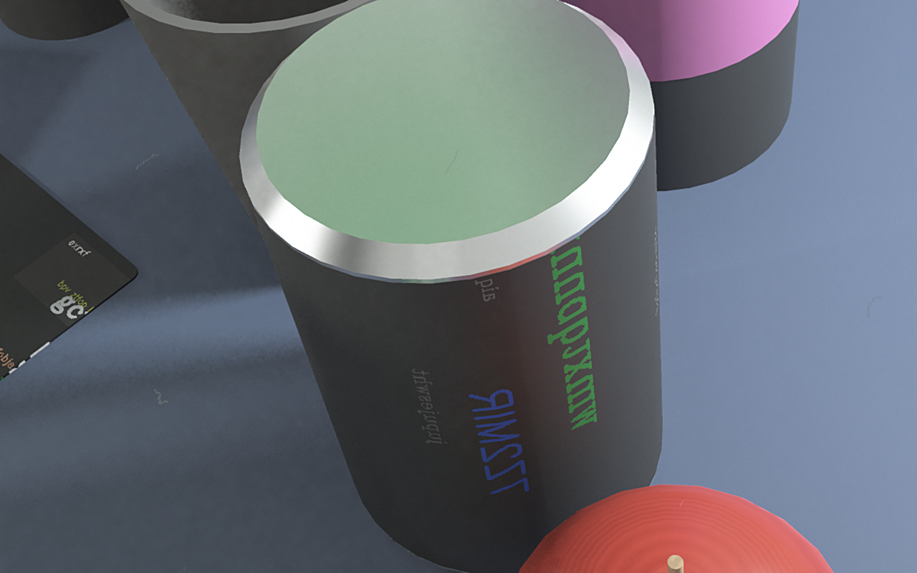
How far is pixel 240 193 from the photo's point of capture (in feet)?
1.119

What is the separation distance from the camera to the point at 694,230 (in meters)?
0.350

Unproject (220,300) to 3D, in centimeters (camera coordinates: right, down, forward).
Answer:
(-6.4, 0.4, 35.7)

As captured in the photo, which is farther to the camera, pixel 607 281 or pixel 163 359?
pixel 163 359

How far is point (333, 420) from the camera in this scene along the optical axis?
277mm

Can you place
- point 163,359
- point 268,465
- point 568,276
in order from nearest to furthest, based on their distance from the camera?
point 568,276, point 268,465, point 163,359

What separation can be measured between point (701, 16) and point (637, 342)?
10.1cm

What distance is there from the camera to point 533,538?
278mm

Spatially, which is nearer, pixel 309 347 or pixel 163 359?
pixel 309 347

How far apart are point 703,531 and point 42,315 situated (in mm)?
207

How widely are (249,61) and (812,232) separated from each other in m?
0.154

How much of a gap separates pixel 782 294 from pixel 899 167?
5.5cm

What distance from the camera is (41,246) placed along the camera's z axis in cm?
37.8

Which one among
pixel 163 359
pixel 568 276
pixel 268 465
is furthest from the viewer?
pixel 163 359

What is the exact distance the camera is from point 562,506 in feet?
0.892

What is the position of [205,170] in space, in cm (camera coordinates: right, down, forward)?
(-7.4, -3.4, 39.0)

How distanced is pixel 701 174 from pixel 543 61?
132mm

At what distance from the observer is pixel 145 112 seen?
410mm

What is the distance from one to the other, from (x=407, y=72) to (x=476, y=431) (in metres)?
0.067

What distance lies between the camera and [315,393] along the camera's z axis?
0.333 metres

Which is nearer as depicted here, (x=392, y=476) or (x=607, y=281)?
(x=607, y=281)

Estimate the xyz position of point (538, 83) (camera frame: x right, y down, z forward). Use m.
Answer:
(0.014, -0.036, 0.232)

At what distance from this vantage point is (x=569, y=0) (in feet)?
1.051
